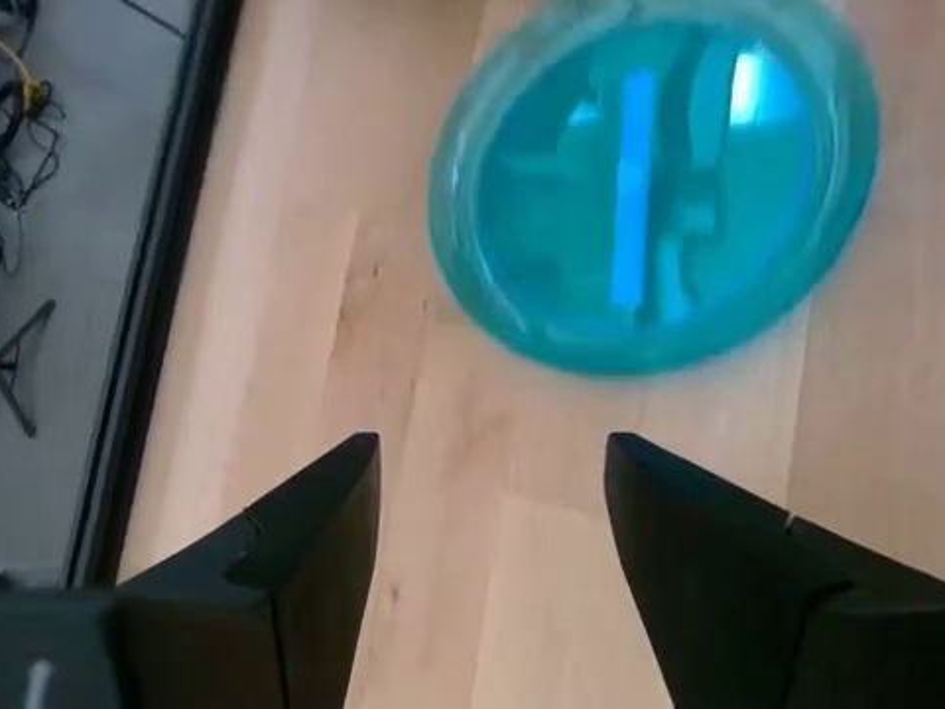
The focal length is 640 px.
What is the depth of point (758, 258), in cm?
21.3
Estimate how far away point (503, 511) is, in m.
0.243
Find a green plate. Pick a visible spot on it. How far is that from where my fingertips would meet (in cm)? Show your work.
Where the fingertips would meet: at (495, 472), depth ≈ 11.0 cm
Green plate: at (656, 156), depth ≈ 23.6 cm
Forward = object depth - fingertip depth = 23.6 - 11.0 = 12.6 cm
Right of the fingertips ≈ 7.2 cm
Down from the fingertips ≈ -9.5 cm
Straight-line distance = √(forward² + right² + down²) = √(12.6² + 7.2² + (-9.5)²) = 17.3 cm
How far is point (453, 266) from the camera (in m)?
0.265
